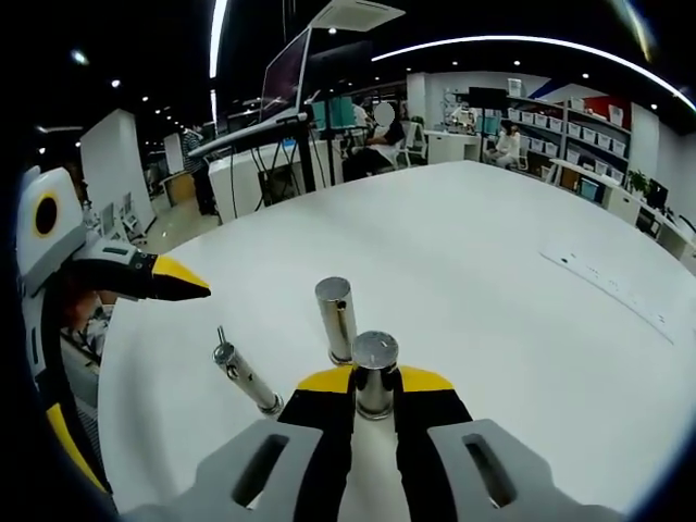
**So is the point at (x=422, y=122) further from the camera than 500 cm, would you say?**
no

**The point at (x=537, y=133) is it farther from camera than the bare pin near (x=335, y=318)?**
yes

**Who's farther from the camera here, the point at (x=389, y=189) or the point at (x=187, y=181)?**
the point at (x=187, y=181)

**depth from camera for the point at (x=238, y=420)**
11.3 cm

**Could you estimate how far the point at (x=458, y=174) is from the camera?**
60.3 cm

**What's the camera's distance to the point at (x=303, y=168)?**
65.6 cm

